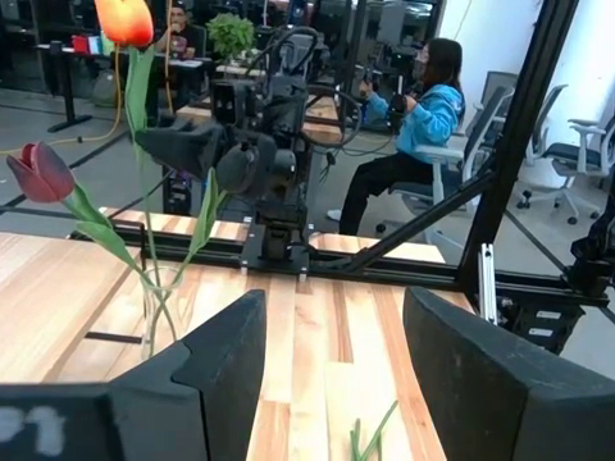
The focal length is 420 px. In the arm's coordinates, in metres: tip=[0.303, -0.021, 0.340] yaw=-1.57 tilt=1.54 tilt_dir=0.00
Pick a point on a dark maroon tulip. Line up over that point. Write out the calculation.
Dark maroon tulip: at (44, 173)
Where the gripper would land: below the image
Gap right in the image ≈ -0.202 m
Gap up in the image ≈ 0.211 m
Image right, in the arm's axes = (cos(yaw), sin(yaw)) = (cos(-1.57), sin(-1.57)) = (0.001, -1.000)
Image up, in the arm's axes = (-sin(yaw), cos(yaw)) = (1.000, 0.001)
Move = gap right × image right + gap up × image up = -0.202 × (0.001, -1.000) + 0.211 × (1.000, 0.001) = (0.211, 0.202) m
Target = tip + move = (0.303, -0.021) + (0.211, 0.202) = (0.514, 0.181) m
Length of the move = √(0.211² + 0.202²) = 0.292 m
Already lined up (within 0.02 m)? 0.292 ≥ 0.02, so no
